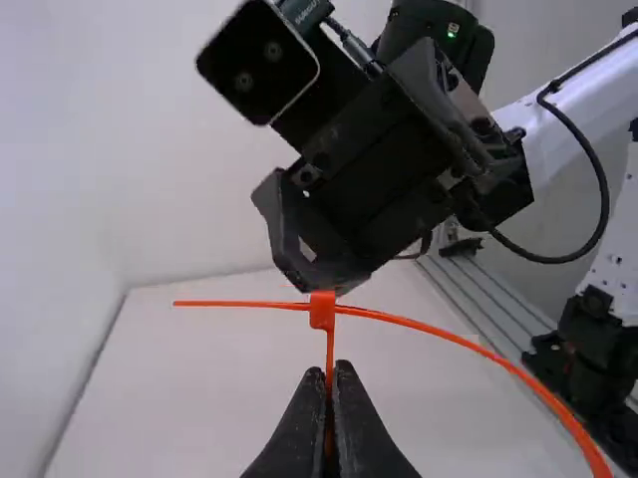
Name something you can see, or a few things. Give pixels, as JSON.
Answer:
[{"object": "strap", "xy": [452, 336]}]

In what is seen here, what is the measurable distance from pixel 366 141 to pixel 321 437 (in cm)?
13.8

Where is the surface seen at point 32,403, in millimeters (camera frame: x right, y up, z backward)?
(-396, -216, -517)

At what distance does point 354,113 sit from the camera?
0.17 m

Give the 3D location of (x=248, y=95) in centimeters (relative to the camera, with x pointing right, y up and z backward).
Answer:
(-3.6, 6.7, -17.6)

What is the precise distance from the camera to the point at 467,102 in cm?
15.9

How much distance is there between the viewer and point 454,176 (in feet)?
0.60

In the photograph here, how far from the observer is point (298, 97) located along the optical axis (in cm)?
19.2

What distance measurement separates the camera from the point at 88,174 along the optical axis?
0.80m

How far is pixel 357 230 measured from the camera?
0.19m

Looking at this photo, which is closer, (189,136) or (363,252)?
(363,252)

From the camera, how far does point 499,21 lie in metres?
0.82

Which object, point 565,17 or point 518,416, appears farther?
point 565,17

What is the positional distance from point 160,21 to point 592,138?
740 mm

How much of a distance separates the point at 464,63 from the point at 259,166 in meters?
0.66

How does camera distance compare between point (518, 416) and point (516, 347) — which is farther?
point (516, 347)

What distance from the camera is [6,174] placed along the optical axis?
0.54m

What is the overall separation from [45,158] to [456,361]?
0.77 m
